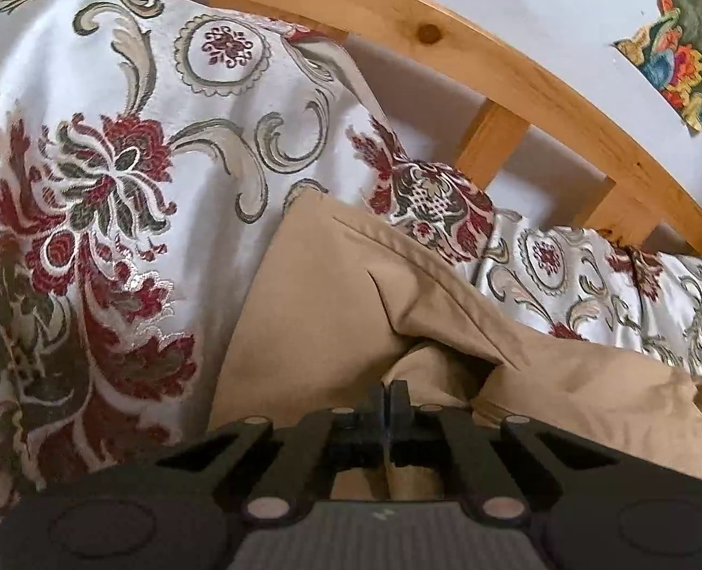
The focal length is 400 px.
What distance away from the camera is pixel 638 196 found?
1.284ft

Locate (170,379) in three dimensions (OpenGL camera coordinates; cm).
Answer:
(-7.7, -3.9, -15.4)

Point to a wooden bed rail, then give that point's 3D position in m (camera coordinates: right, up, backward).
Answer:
(491, 66), at (0.120, 0.195, -0.302)

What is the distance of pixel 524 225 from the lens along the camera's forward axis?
0.385m

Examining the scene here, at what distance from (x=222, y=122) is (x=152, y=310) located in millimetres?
111

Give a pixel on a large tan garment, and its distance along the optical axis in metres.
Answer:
(329, 299), 0.182 metres

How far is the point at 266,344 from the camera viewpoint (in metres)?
0.171

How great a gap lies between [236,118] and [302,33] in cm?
11.8

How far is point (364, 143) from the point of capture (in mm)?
289

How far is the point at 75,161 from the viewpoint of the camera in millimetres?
137

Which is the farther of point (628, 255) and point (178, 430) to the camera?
point (628, 255)

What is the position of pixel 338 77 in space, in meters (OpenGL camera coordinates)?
(-0.013, 0.161, -0.283)

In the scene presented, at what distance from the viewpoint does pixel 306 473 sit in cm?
7.1

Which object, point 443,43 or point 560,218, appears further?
point 560,218

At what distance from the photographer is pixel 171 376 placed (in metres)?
0.154

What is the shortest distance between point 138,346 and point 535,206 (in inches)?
16.77

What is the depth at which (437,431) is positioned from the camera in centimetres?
9.5

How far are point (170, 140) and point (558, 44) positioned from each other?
1.330 feet

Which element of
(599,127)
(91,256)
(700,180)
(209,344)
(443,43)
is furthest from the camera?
(700,180)
